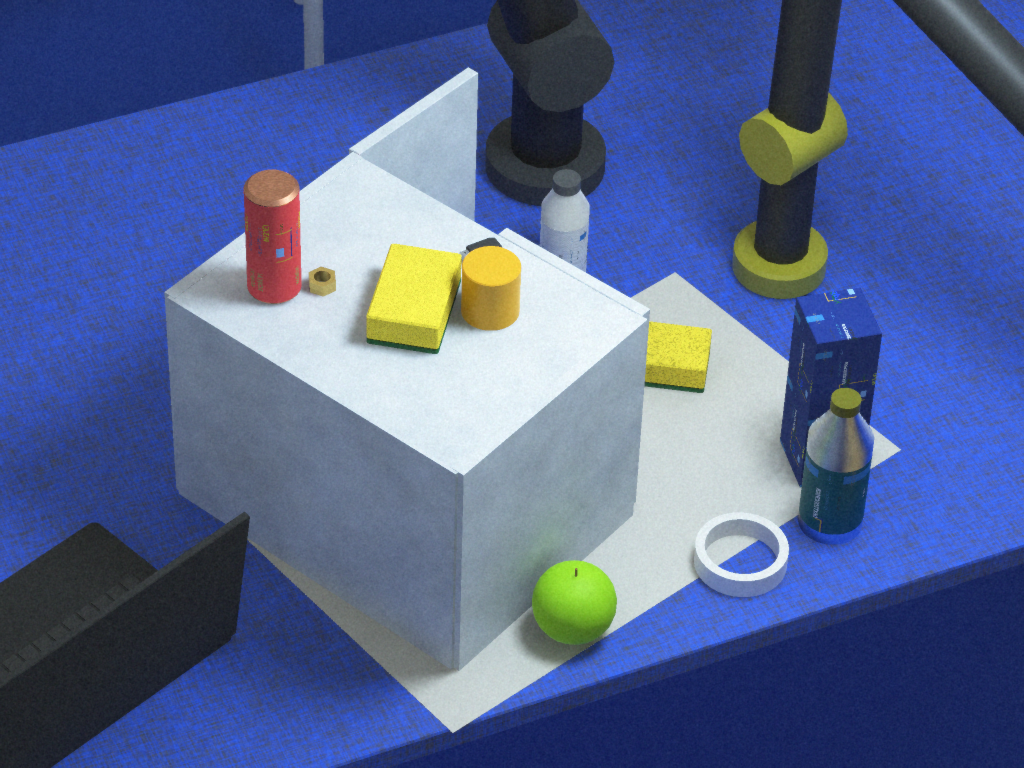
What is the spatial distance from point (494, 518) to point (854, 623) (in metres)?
1.299

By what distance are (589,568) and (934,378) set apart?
52.5 centimetres

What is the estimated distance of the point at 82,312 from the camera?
3.751 m

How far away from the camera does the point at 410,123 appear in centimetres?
357.4

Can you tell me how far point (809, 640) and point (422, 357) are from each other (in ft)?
4.274

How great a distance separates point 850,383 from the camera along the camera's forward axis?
3.497 metres

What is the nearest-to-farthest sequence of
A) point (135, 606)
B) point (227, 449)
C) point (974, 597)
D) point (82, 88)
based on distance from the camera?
point (135, 606) → point (227, 449) → point (974, 597) → point (82, 88)

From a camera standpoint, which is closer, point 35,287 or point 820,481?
point 820,481

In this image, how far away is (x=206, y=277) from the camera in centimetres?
338.9

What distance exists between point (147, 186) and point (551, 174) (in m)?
0.457

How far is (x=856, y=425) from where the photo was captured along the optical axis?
11.293 feet

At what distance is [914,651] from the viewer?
446.8 cm

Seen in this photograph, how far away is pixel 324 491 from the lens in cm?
337.3

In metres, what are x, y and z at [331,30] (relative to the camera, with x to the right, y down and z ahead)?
(-0.280, -0.547, 5.350)

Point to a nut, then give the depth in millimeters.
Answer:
(322, 276), 3386 millimeters

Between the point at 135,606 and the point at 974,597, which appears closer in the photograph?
the point at 135,606

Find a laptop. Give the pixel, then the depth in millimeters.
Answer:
(109,641), 3216 millimeters

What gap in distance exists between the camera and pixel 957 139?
3998mm

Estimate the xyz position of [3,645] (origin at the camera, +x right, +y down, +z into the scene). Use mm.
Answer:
(-499, 257, 3392)
